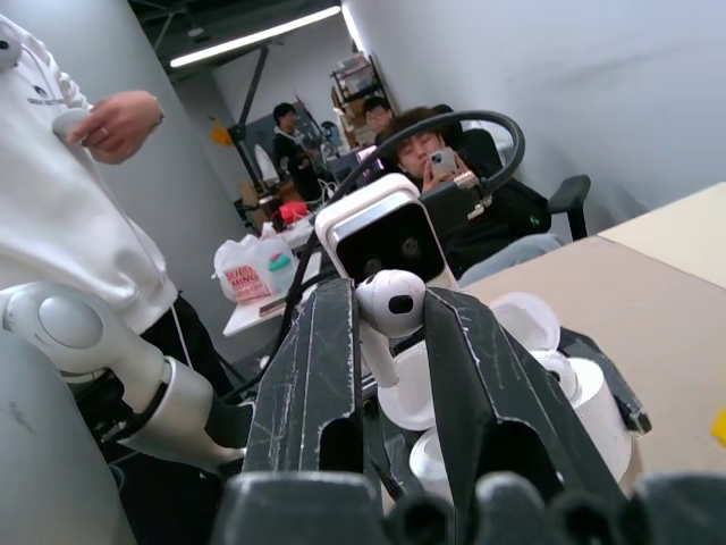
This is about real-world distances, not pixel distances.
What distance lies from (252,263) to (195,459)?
1152 mm

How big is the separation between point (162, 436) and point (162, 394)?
29 millimetres

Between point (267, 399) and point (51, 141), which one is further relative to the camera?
point (51, 141)

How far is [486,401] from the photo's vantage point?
0.204 feet

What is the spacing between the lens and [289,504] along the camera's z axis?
44mm

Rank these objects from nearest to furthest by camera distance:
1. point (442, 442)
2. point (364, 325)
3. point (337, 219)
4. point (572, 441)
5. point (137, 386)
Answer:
point (572, 441) → point (442, 442) → point (364, 325) → point (337, 219) → point (137, 386)

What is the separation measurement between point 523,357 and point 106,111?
0.880m

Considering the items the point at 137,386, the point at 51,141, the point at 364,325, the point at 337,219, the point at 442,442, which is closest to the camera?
the point at 442,442

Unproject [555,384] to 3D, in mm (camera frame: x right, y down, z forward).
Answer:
(29, 17, 66)

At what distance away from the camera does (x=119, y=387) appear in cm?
27.9

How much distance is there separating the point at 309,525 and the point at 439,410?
0.150ft

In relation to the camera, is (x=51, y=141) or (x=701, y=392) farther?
(x=51, y=141)

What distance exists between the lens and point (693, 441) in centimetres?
30.5

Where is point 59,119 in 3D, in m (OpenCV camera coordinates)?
(-0.506, -0.258, 0.752)

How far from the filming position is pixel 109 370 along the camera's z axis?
0.913 feet

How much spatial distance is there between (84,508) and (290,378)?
0.210 meters

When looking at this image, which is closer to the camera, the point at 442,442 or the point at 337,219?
the point at 442,442

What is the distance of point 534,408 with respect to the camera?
2.43 inches

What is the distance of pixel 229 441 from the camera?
1.100 ft

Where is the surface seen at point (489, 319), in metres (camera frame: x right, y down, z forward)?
(0.023, 0.008, 0.077)

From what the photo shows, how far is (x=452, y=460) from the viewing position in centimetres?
7.5

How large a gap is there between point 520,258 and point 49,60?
0.946 meters

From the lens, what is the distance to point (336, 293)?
0.085 metres
